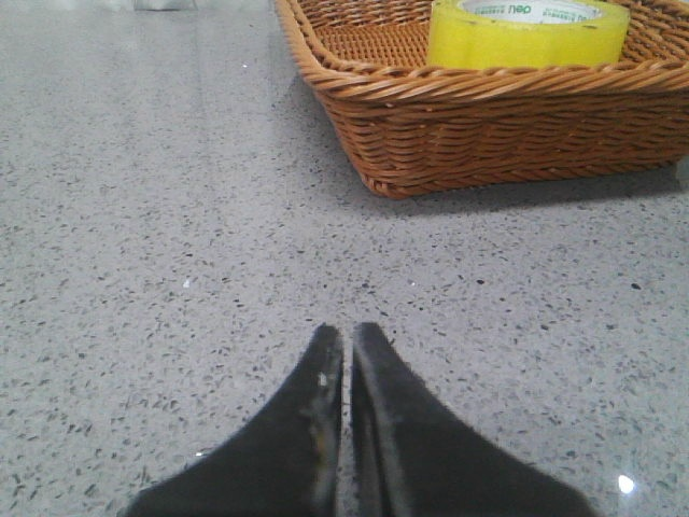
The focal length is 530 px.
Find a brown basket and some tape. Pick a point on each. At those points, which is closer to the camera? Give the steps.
Brown basket: at (420, 128), depth ≈ 22.1 cm
Tape: at (475, 32), depth ≈ 28.1 cm
Compare the depths: 22.1 < 28.1
Closer to the camera: brown basket
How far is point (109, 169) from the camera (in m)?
0.281
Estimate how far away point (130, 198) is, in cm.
25.8
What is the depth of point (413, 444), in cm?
6.7
